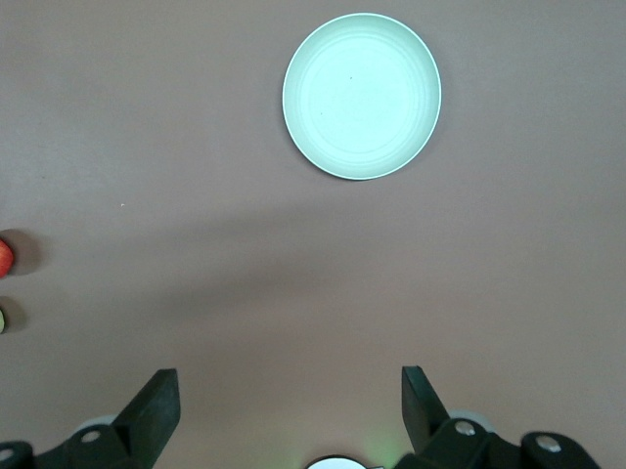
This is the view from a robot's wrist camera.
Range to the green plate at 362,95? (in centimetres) 55.1 centimetres
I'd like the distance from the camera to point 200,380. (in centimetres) 65.9 centimetres
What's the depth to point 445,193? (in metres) 0.584 metres
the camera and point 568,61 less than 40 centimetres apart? no
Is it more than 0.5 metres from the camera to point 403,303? yes
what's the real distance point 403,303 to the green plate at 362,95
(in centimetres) 33.4 centimetres
